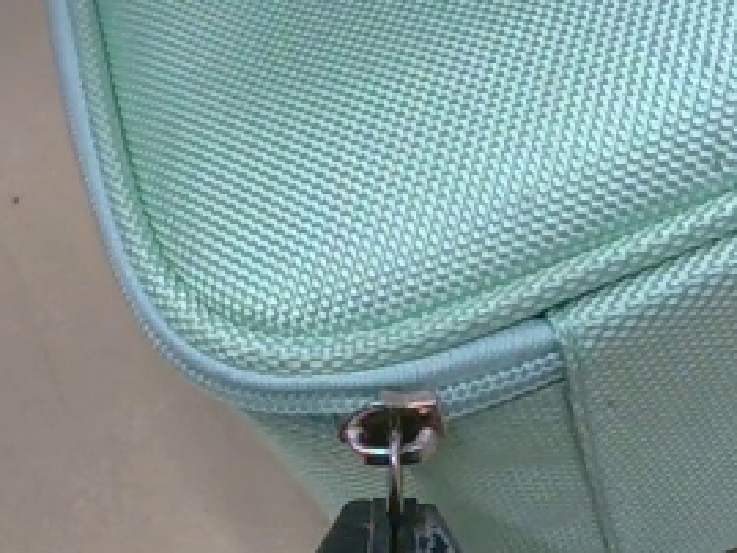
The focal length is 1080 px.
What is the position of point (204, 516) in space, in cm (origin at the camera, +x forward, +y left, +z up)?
(23.3, 3.6, -5.2)

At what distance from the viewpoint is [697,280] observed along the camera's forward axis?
128 millimetres

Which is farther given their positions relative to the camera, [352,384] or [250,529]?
[250,529]

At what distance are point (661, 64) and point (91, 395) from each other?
17.2 centimetres

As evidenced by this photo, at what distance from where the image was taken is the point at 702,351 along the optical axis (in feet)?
0.45

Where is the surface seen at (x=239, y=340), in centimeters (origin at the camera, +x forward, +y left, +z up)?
(13.5, 1.6, -0.8)

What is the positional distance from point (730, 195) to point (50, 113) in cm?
24.3

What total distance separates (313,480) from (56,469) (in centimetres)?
11.3

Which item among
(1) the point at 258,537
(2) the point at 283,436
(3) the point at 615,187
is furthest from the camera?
(1) the point at 258,537

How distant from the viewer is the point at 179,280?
144mm

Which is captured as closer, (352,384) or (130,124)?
(352,384)

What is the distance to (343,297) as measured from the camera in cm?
13.1

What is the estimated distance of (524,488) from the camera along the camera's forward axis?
15.2cm

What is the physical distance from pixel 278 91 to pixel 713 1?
59mm

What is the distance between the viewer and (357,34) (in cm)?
15.6

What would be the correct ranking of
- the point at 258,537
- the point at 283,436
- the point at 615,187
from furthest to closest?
the point at 258,537, the point at 283,436, the point at 615,187

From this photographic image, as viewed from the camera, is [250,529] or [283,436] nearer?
[283,436]

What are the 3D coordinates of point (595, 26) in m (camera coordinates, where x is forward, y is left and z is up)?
(0.143, -0.029, 0.032)

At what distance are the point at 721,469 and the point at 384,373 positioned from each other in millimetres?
62

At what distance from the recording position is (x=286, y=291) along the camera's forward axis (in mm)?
135

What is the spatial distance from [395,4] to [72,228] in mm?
164

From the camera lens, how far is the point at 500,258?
0.422ft

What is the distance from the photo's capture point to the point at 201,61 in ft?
0.54
